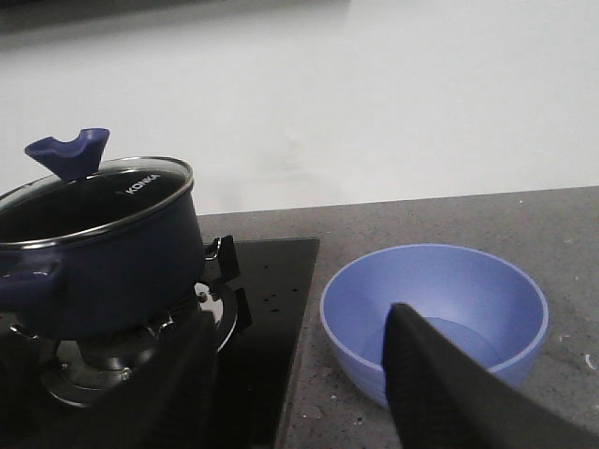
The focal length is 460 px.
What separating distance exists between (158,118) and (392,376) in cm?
60.4

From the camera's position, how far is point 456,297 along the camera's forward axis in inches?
14.96

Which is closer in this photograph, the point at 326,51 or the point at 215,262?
the point at 215,262

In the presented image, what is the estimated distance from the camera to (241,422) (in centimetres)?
33.3

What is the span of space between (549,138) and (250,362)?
0.47 m

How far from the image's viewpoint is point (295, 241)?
56.6cm

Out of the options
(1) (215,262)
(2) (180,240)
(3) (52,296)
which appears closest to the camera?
(3) (52,296)

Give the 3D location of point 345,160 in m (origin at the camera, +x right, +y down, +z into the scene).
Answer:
(0.059, -0.075, 0.635)

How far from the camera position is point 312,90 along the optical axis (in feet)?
1.97

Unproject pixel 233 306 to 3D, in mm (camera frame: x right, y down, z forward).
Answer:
(-69, 91, 454)

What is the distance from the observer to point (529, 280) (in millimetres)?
323

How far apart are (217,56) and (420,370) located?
577mm

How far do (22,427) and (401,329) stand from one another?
1.227 feet

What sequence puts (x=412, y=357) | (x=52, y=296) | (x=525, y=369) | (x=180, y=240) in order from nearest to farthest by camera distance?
1. (x=412, y=357)
2. (x=525, y=369)
3. (x=52, y=296)
4. (x=180, y=240)

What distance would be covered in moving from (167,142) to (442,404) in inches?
24.90

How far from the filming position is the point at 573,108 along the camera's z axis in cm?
57.1

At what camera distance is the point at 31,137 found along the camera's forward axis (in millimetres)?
682

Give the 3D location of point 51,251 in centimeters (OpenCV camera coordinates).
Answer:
(-16.4, 2.4, 30.2)

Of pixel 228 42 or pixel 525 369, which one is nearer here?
pixel 525 369

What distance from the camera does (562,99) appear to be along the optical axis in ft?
1.86

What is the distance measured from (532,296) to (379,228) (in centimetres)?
26.9

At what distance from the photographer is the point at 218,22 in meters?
0.58

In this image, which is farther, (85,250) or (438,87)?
(438,87)
